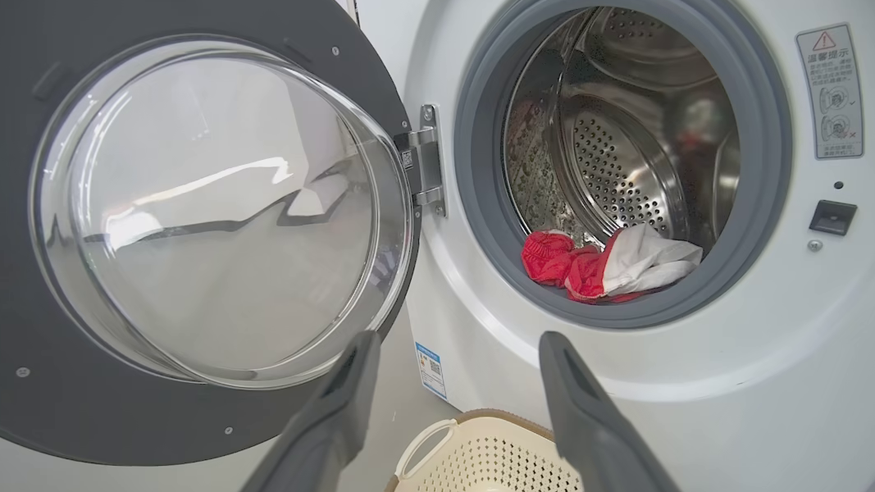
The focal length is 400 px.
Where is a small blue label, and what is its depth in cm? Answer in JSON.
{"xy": [432, 369], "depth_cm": 72.7}
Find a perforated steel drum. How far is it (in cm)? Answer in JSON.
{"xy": [619, 146], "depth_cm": 69.7}
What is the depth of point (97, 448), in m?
0.293
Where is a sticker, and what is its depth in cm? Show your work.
Location: (830, 90)
Edges: (822, 28), (844, 158)
Size in the image = √((844 − 822)² + (158 − 28)²) = 132 px
Real size ≈ 8.2 cm
Depth = focal length × real size / size in the image = 400 × 8.2 / 132 = 24.8 cm
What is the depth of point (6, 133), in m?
0.230
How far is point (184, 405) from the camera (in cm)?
33.4
